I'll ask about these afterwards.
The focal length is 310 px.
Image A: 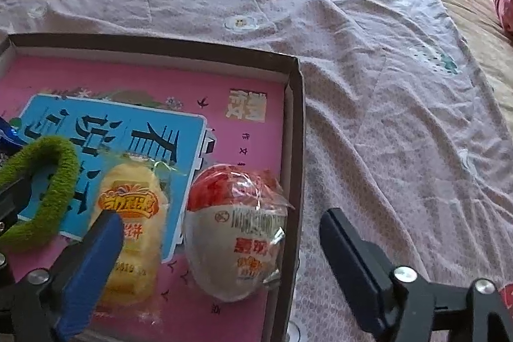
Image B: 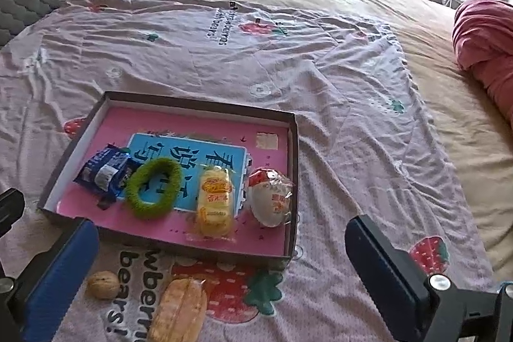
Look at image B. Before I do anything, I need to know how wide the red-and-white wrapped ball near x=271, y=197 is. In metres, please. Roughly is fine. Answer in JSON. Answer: {"result_m": 0.05}
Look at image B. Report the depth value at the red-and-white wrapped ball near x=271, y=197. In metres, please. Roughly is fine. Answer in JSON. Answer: {"result_m": 0.32}
